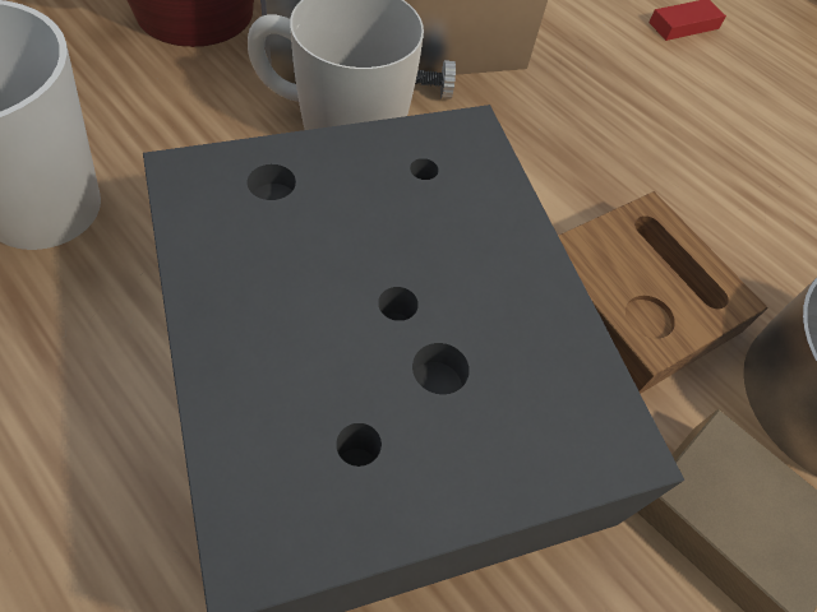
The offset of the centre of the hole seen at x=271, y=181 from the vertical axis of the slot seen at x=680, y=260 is 21 cm.
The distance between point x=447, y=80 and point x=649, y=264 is 18 cm.
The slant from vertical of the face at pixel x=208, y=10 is 7 deg.
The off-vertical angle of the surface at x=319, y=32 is 3 deg.
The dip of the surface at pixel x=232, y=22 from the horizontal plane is 81 deg.
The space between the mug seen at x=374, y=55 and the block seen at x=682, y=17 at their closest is 23 cm.
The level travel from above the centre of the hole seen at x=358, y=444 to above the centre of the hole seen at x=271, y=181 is 13 cm.
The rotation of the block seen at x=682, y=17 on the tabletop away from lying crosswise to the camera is 24 deg.
